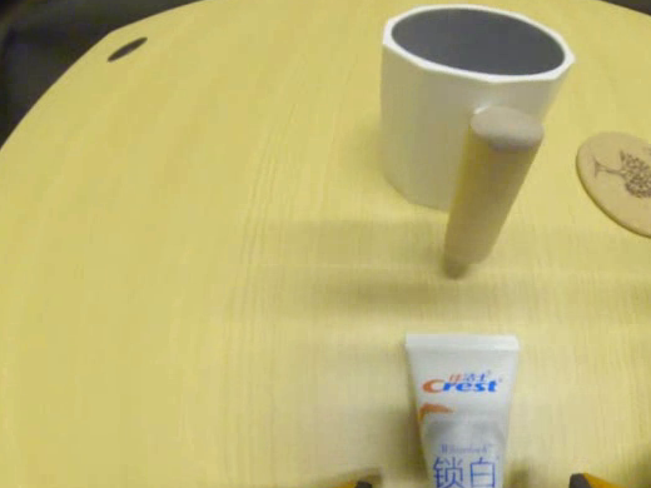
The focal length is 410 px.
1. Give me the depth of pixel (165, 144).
25.7 centimetres
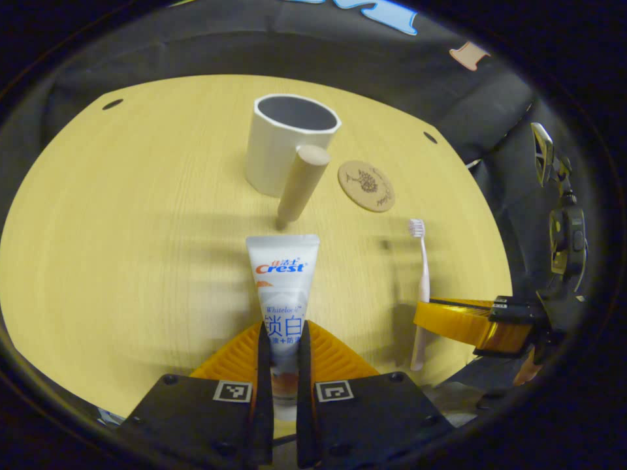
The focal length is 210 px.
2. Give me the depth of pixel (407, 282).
22.6 centimetres
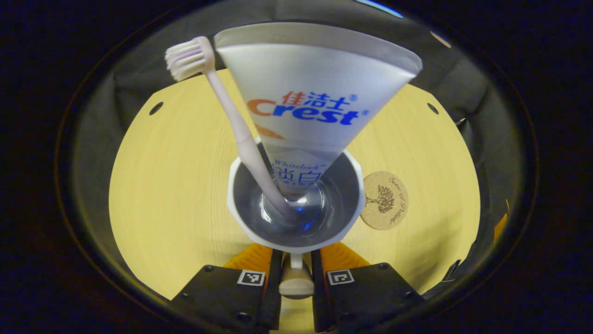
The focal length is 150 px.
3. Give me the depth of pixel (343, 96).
3.2 centimetres
